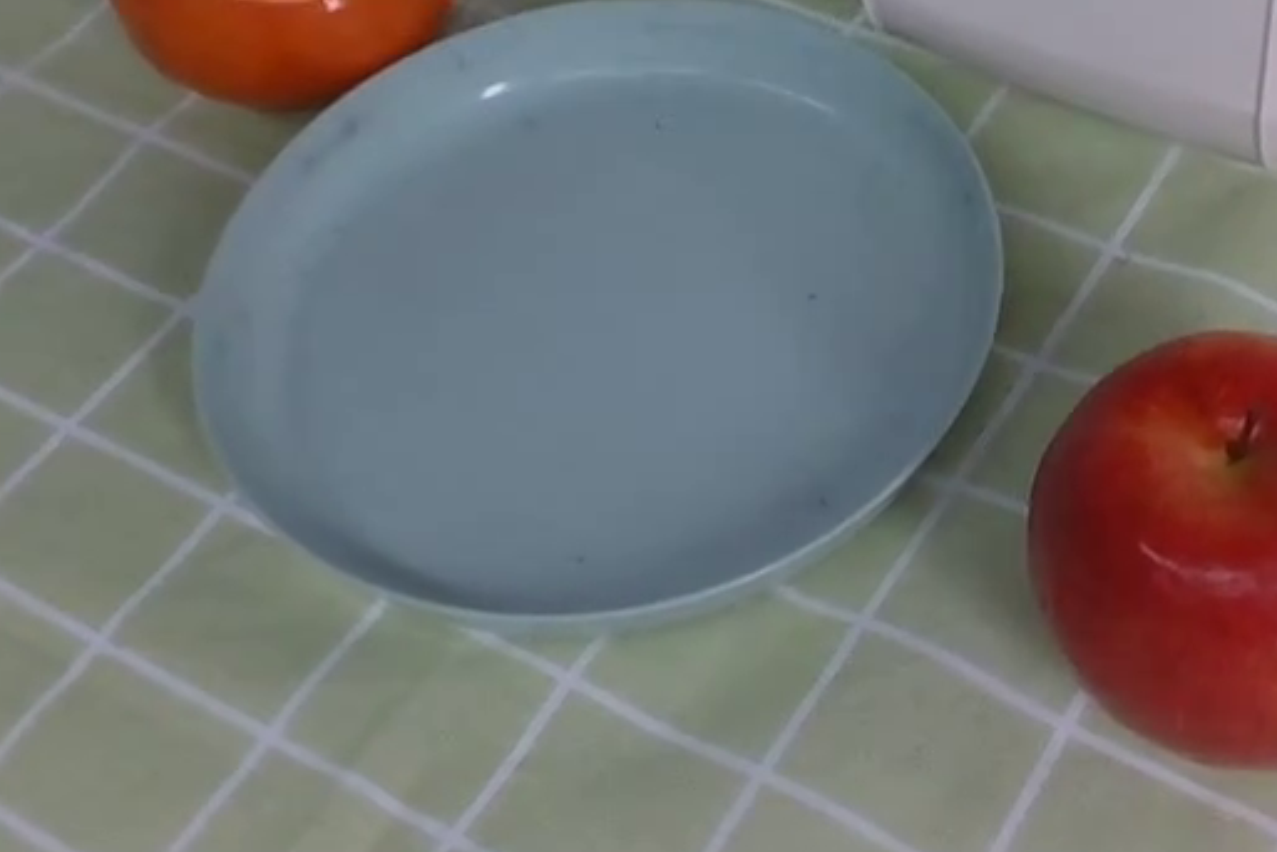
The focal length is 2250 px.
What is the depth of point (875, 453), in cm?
49.5
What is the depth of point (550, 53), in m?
0.582
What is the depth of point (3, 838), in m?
0.460
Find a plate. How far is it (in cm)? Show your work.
Pixel: (602, 296)
Edge pixels: (241, 494), (961, 134)
Apparent size = sqrt((961 - 241)^2 + (494 - 134)^2) = 805 px
Actual size: about 18.6 cm
Distance from the camera = focal length * actual size / apparent size = 2250 * 18.6 / 805 = 52.0 cm
